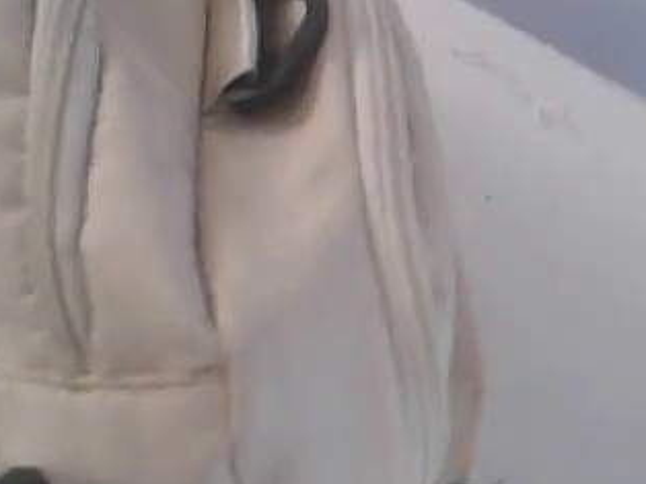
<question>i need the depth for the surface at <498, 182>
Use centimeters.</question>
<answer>43.4 cm</answer>
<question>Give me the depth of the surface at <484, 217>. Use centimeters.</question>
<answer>42.5 cm</answer>
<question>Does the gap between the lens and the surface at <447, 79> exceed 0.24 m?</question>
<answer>yes</answer>
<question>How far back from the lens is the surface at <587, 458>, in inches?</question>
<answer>14.9 in</answer>
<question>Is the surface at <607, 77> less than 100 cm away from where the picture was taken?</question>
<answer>yes</answer>
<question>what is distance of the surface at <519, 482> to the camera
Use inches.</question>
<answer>14.6 in</answer>
